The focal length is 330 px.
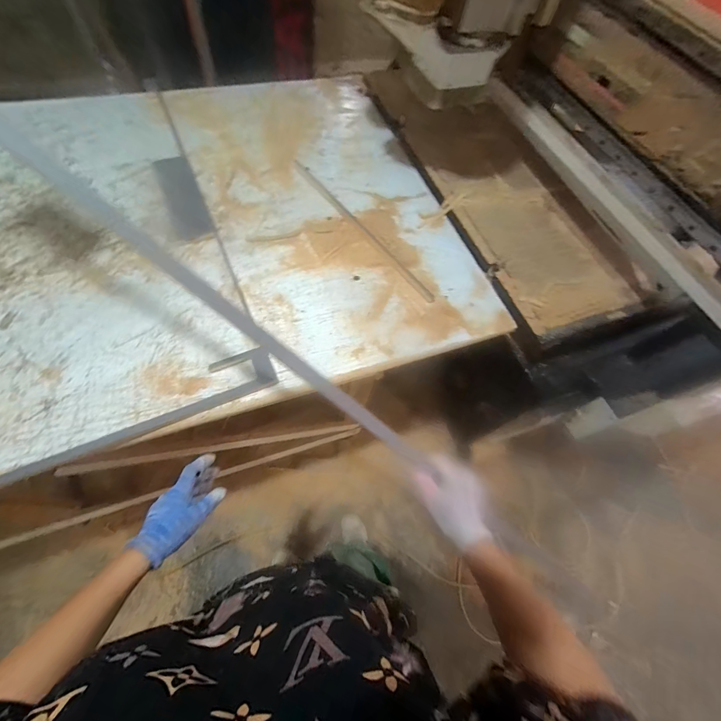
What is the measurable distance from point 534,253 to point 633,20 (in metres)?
0.481

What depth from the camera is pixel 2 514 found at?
1325 mm

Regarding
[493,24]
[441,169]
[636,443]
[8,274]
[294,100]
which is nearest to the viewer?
[493,24]

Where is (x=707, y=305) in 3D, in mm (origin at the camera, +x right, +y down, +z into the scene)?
(724, -115, 696)

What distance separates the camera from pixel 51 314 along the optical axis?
2.504ft

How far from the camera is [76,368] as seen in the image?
0.703 meters

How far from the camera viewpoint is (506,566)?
0.411 meters

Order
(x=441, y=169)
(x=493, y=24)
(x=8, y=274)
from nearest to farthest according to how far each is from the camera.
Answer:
(x=493, y=24), (x=8, y=274), (x=441, y=169)

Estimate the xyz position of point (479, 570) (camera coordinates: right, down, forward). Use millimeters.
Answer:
(150, 265, 420)

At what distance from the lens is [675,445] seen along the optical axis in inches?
63.90

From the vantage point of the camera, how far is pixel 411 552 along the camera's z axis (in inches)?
50.55

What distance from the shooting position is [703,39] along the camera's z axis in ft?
2.006

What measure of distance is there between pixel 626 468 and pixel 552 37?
62.79 inches

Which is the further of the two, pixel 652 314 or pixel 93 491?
pixel 93 491

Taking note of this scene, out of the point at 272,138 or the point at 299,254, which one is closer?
the point at 299,254

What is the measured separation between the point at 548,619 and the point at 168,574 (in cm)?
140.6

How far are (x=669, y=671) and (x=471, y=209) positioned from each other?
72.13 inches

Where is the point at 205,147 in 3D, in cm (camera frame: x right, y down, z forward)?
(-48.6, -66.7, 104.5)

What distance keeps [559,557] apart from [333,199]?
150.6 cm

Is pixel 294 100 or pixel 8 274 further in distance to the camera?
pixel 294 100

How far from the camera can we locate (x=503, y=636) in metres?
0.376

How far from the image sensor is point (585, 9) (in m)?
0.774

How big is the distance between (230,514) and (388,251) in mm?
1185
